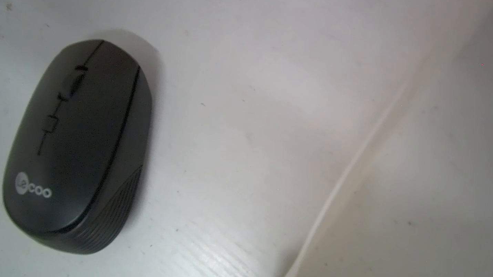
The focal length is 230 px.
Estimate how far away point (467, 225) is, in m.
0.089
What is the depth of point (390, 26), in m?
0.095
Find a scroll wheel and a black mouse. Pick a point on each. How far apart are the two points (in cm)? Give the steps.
Scroll wheel: pixel (72, 81), depth ~ 9.9 cm
Black mouse: pixel (77, 153), depth ~ 9.5 cm
Gap in the image plane ~ 2.9 cm
Depth gap = 9.9 - 9.5 = 0.4 cm
Straight-line distance = sqrt(gap in the image plane**2 + depth gap**2) = sqrt(2.9**2 + 0.4**2) = 2.9 cm
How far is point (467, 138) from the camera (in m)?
0.088
